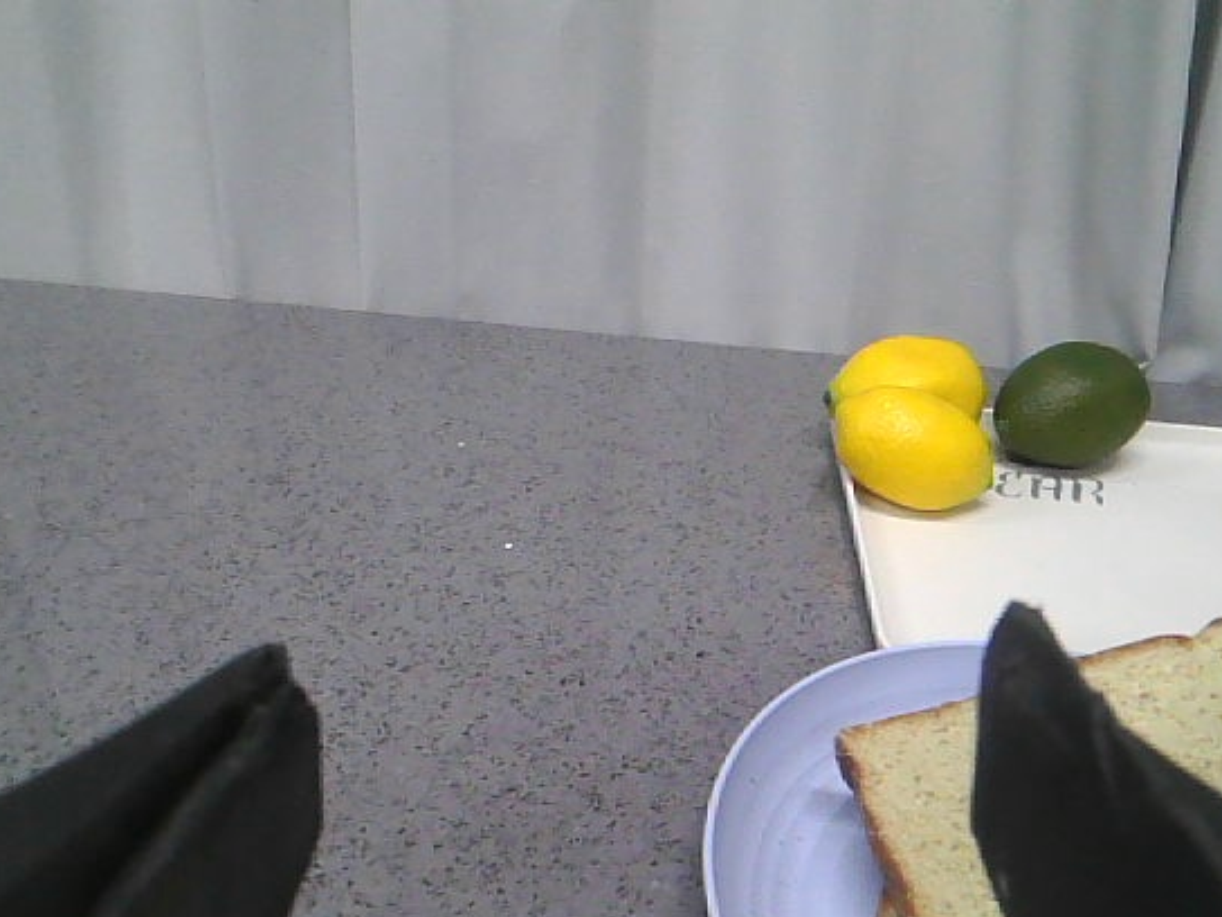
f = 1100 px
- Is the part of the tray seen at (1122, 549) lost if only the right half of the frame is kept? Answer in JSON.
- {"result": "no"}
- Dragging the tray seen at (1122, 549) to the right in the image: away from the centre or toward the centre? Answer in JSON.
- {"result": "away from the centre"}
